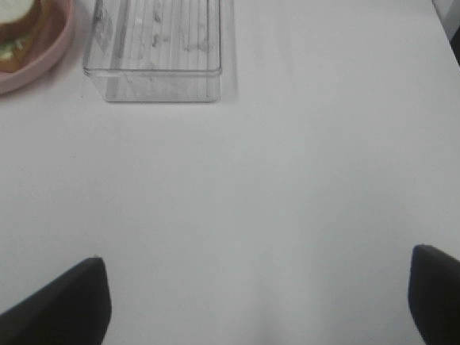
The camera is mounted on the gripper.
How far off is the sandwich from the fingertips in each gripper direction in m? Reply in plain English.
It needs 0.239 m to the left, 0.078 m up and 0.366 m forward.
